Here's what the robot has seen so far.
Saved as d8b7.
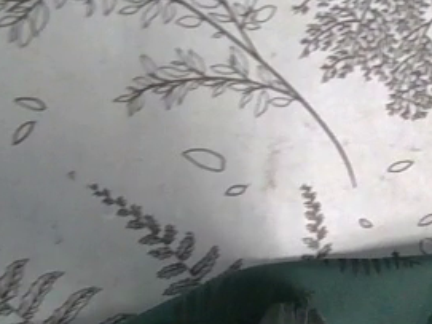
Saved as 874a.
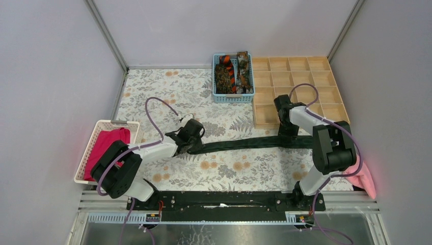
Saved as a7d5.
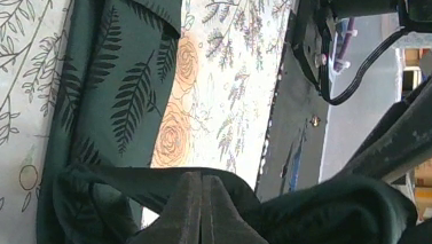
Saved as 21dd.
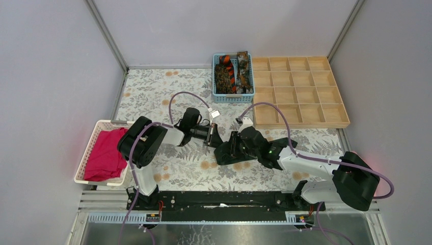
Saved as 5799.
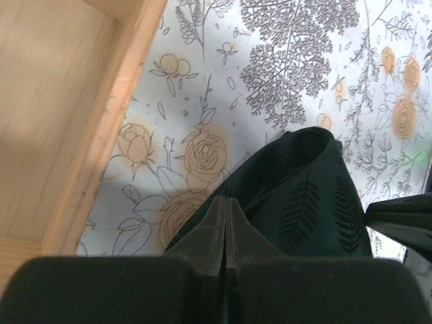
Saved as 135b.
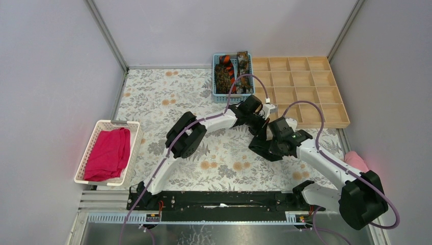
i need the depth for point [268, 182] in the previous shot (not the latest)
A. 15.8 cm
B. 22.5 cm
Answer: A
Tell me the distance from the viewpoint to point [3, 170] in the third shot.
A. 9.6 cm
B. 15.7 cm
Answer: B
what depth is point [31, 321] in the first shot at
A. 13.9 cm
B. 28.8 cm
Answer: A
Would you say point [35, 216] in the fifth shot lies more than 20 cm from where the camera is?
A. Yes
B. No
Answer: B
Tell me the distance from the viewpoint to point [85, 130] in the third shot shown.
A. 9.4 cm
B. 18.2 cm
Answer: B
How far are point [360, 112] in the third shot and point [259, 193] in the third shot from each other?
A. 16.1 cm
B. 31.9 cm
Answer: B
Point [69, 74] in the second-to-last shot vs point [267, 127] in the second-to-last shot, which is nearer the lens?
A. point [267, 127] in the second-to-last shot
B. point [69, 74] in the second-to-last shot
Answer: B
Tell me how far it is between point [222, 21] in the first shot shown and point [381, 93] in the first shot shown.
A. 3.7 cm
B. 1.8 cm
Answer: A
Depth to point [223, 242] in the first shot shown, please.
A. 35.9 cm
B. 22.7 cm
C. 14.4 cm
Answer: C
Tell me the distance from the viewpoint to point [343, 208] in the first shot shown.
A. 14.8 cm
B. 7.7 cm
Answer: A
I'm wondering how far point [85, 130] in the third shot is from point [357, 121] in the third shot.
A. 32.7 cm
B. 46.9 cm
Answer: B
